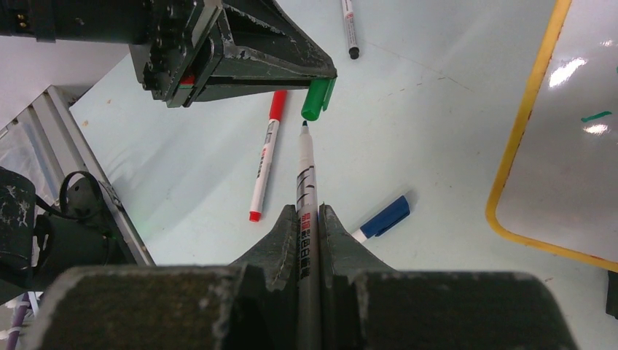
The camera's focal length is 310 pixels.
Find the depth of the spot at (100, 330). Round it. 3 cm
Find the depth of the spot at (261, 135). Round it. 31 cm
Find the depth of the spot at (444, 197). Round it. 24 cm
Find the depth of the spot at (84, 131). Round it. 40 cm
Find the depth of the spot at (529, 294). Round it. 3 cm
